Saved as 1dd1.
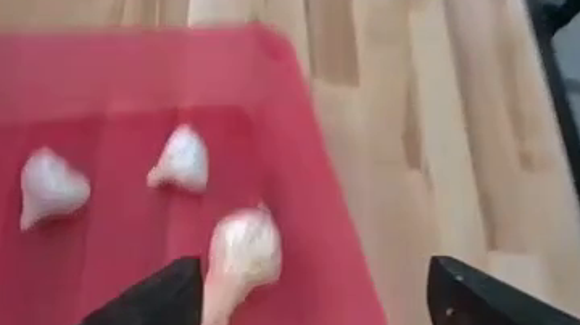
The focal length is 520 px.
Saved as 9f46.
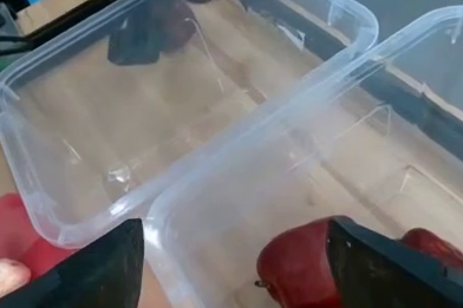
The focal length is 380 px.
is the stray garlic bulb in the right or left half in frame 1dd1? Left
